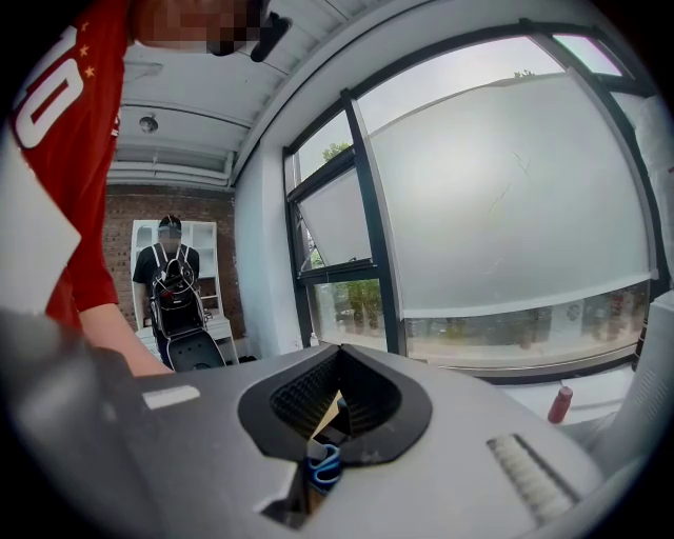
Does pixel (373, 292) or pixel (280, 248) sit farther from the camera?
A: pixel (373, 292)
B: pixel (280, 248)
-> B
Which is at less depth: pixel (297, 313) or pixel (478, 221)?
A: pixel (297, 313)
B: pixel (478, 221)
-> B
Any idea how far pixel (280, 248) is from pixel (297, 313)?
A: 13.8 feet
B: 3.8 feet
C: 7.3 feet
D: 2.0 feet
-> D
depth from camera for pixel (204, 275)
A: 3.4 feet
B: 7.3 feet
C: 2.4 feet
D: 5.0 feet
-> D
